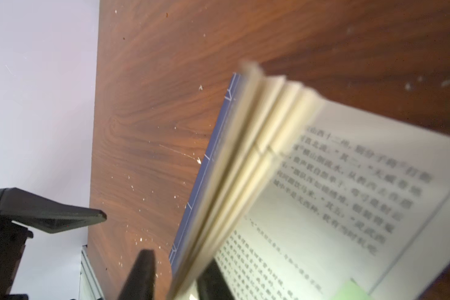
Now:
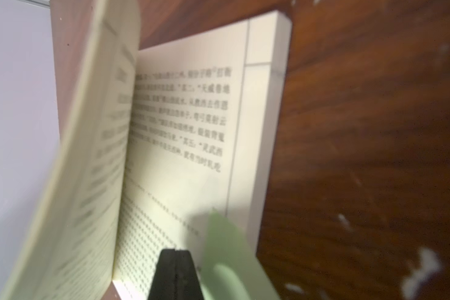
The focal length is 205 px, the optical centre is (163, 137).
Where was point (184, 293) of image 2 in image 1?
on the gripper
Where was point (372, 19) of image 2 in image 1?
out of view
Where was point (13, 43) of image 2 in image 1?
[62, 26]
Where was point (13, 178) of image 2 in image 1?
[48, 152]
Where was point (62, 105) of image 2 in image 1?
[103, 92]
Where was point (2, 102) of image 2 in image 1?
[47, 80]
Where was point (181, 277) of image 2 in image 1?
on the gripper
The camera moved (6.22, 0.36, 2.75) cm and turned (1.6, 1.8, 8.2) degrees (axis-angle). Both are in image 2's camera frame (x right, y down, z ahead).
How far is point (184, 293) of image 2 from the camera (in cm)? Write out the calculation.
In image 1: it moves with the camera, so can't triangulate
Estimated depth ≈ 6.7 cm
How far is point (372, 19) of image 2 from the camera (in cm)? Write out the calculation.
In image 1: out of view, so can't triangulate
Estimated depth ≈ 5.1 cm
